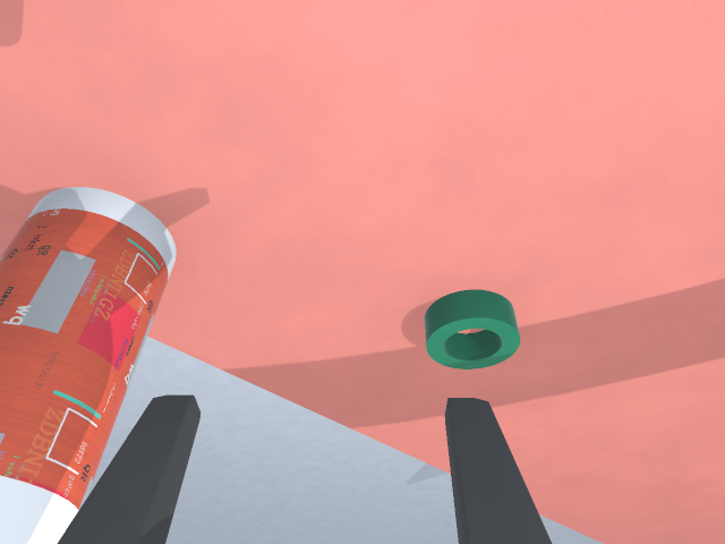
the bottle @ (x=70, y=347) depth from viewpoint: 0.181m
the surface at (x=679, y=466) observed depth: 0.449m
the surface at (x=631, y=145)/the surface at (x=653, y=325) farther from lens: the surface at (x=653, y=325)
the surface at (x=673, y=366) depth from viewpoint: 0.325m
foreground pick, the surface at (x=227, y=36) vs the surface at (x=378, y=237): the surface at (x=227, y=36)
